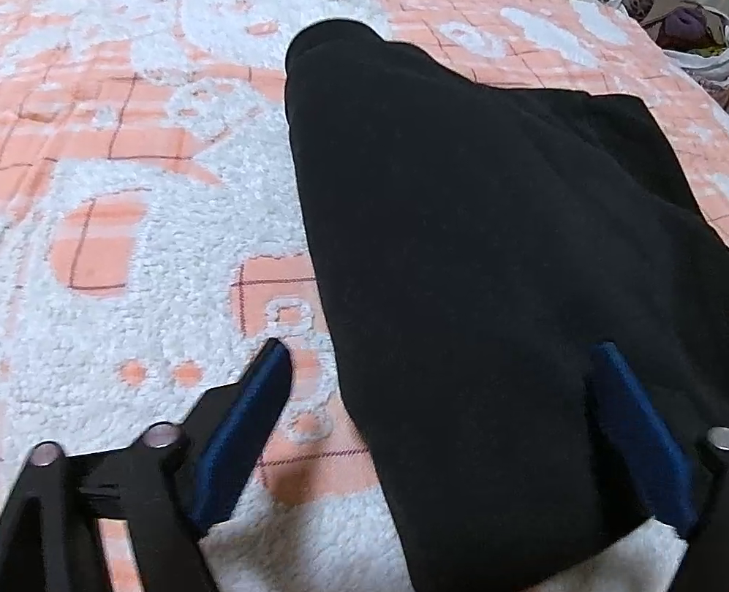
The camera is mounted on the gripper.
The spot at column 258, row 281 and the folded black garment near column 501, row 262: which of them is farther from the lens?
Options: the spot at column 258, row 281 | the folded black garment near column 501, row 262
the spot at column 258, row 281
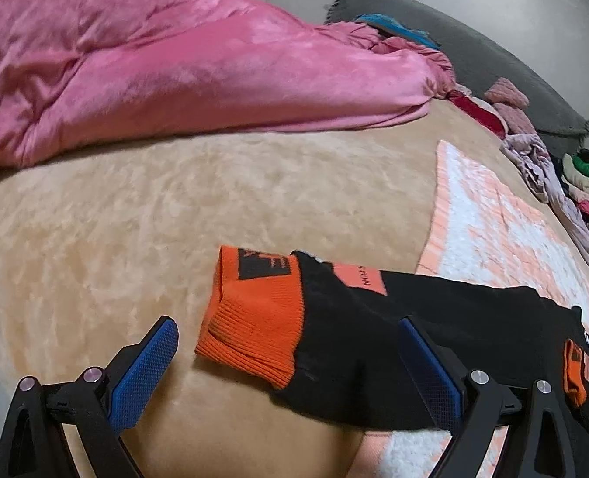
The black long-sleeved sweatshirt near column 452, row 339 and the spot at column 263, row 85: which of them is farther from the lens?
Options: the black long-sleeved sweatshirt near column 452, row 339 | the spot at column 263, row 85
the spot at column 263, row 85
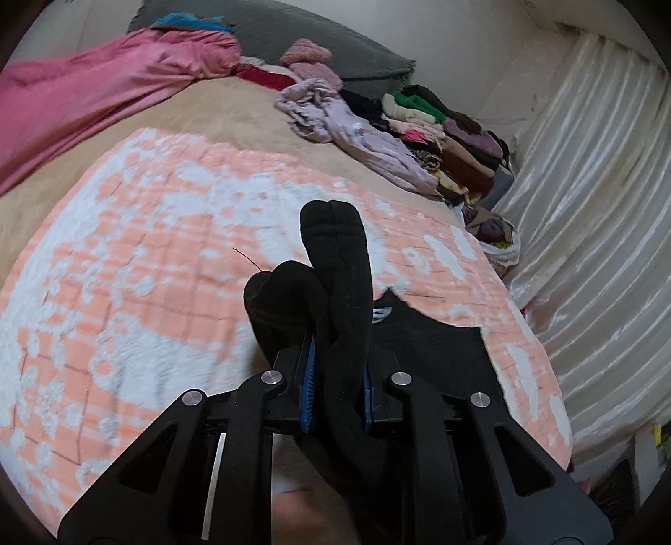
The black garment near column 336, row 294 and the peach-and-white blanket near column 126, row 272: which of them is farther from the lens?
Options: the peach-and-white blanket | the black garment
the peach-and-white blanket
